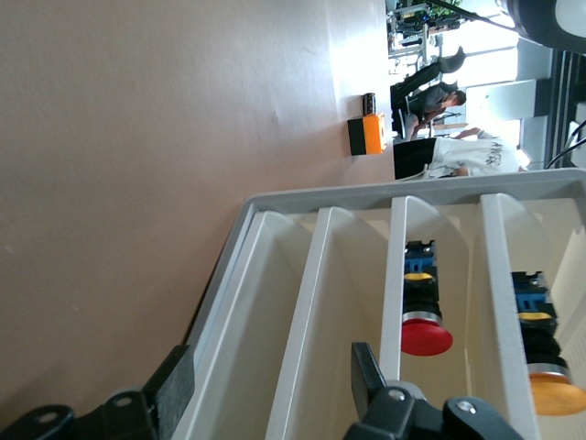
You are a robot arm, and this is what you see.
If I'm looking through this camera, how far away is the point at (35, 27)? Round it. Reply in plain English. Depth: 17 centimetres.
If I'm looking through this camera, how far away is the point at (261, 229)? Round it. Reply in plain English. Depth: 33 centimetres.
If I'm looking through this camera, how far away is the point at (295, 265)? Round it. Reply in plain English. Depth: 36 centimetres.
If I'm looking through this camera, how far away is the point at (194, 277)? Round it. Reply in plain English. Depth: 28 centimetres.
If I'm looking through this camera, how far away is the point at (320, 356)? Round it. Reply in plain English. Depth: 26 centimetres.
If I'm looking through this camera, how far away is the point at (193, 36)? Round it. Reply in plain English. Depth: 29 centimetres.
camera to the point at (263, 47) distance pls
Round it. Reply in plain English. It's 40 centimetres away.
